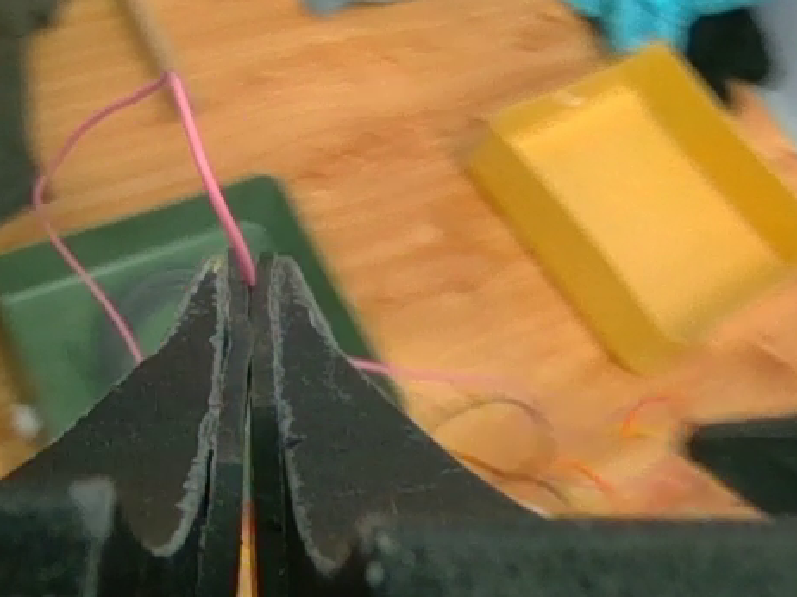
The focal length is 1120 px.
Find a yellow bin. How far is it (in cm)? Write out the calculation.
Position in the image: (661, 223)
Opposite edges: (559, 90), (732, 308)
Span in the image = sqrt((732 - 559)^2 + (308 - 90)^2) = 278 px
Physical span: about 20.3 cm
Depth = focal length * physical span / span in the image = 1120 * 20.3 / 278 = 81.8 cm
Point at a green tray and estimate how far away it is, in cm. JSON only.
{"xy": [147, 249], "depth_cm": 72.4}
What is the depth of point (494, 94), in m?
0.881
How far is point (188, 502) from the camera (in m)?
0.071
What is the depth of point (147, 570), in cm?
4.1
